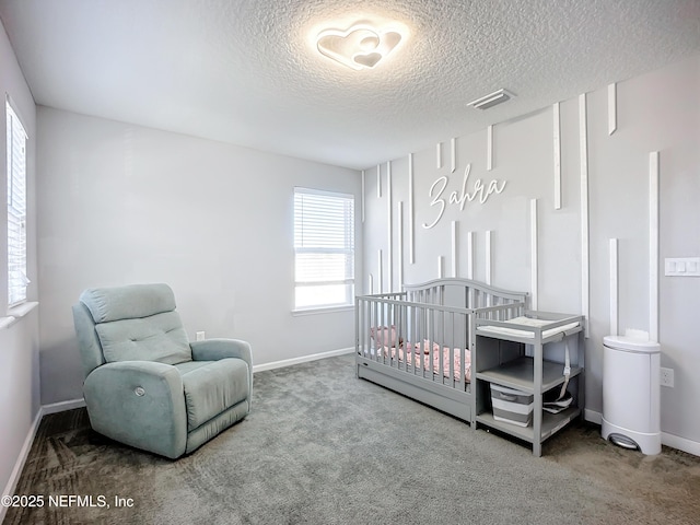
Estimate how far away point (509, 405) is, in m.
2.240
